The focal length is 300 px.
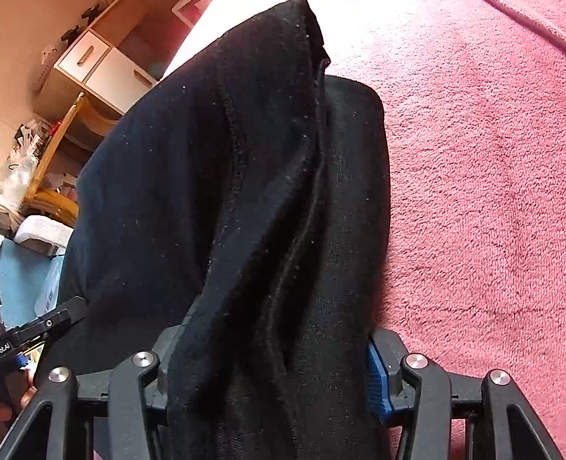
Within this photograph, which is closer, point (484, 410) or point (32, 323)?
point (484, 410)

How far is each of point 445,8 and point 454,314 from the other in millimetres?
211

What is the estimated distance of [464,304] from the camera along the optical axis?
94 mm

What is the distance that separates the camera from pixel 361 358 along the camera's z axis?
82 millimetres

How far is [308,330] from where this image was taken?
0.275 ft

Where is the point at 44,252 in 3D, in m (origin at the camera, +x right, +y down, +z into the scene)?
(-1.048, 0.106, 0.993)

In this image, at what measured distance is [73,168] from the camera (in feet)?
3.898

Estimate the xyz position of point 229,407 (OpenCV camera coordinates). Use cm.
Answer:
(-1.5, 5.2, 7.4)

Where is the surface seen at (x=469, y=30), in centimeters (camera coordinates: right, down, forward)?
(12.2, -12.8, 13.1)

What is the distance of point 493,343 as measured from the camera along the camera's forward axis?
8.2cm

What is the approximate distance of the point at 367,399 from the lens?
0.076 meters

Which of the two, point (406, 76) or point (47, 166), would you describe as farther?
point (47, 166)

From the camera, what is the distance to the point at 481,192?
0.104 metres

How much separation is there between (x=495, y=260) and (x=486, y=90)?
0.297ft

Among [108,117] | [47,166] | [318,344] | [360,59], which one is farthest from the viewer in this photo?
[108,117]

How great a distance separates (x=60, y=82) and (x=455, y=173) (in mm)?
1489

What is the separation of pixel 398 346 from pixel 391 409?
26 millimetres

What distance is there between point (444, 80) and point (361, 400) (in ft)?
0.523

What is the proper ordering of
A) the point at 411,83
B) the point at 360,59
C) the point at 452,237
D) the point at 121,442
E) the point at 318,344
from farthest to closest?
the point at 360,59
the point at 411,83
the point at 452,237
the point at 318,344
the point at 121,442

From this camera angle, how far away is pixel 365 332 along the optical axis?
0.281 feet

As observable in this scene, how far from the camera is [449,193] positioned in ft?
0.369

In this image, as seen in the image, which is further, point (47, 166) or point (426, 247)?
point (47, 166)

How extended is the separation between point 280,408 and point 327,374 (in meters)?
0.017
